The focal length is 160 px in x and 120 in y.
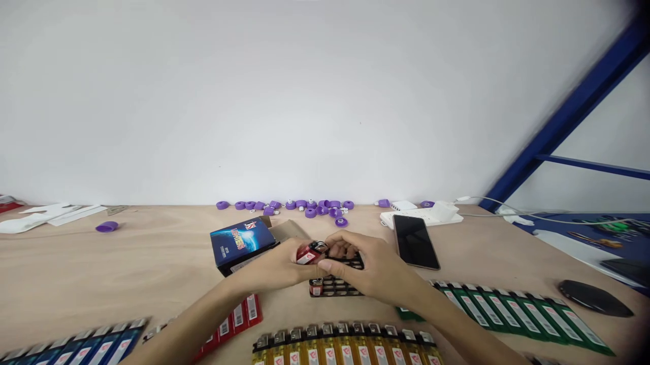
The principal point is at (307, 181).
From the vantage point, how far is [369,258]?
7.45 inches

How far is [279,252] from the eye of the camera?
0.213 meters

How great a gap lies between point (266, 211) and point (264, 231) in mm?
164

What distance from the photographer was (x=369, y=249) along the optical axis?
19.3 centimetres

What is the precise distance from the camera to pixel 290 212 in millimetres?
555

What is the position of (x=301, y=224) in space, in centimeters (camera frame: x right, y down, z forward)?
(-1.8, 18.0, 49.5)

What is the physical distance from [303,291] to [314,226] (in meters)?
0.203

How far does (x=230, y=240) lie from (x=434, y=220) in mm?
568

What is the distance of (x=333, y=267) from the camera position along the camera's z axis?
19.0 centimetres

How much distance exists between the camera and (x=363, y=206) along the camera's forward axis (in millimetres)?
584

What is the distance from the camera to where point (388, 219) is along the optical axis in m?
0.474

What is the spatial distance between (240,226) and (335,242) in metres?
0.263

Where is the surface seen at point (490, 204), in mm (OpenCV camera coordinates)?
(652, 110, 561)

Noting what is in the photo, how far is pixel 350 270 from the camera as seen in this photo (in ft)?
0.604

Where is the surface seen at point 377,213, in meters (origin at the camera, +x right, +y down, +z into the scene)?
(0.243, 0.148, 0.546)

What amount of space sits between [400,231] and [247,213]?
1.312m

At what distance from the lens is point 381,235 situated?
0.436 m
